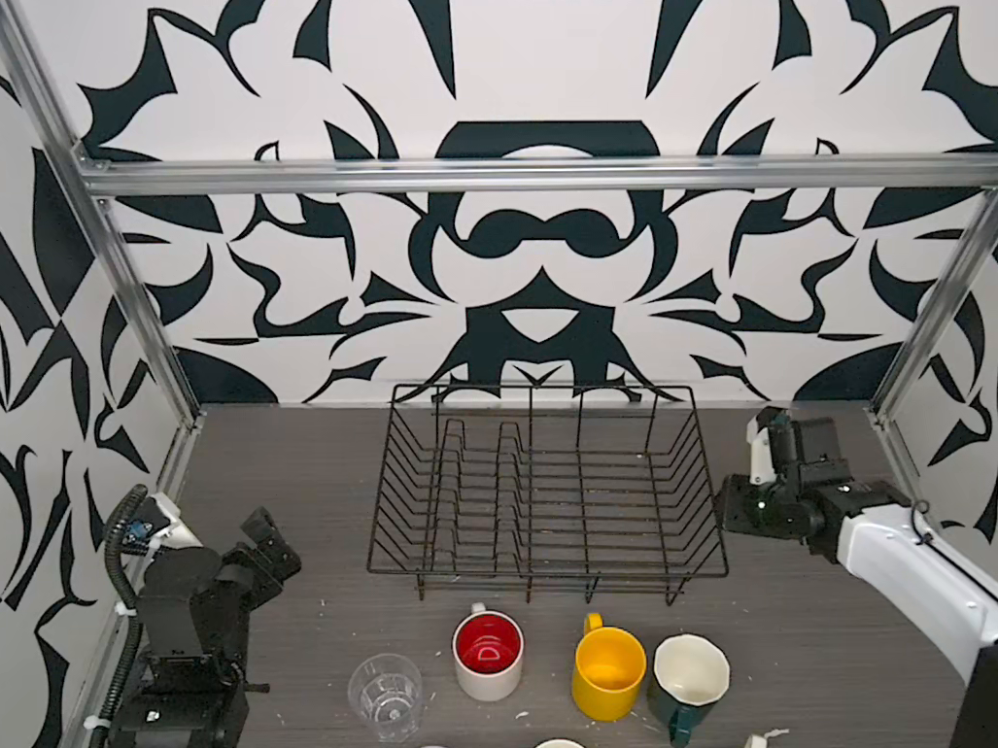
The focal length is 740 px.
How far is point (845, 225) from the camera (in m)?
1.03
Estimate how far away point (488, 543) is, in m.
1.00
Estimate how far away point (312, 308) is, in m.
1.14
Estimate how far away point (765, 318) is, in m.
1.15
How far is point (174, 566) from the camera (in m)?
0.56
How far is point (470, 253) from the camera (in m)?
1.07
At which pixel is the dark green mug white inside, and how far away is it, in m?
(688, 669), 0.859 m
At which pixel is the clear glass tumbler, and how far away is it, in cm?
(385, 694), 91.0 cm
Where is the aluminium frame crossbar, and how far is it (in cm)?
(92, 177), 94.8 cm
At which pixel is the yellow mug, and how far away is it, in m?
(609, 666), 0.914 m
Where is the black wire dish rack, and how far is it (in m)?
(529, 484), 1.103 m
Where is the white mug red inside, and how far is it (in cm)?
(487, 646), 93.7 cm
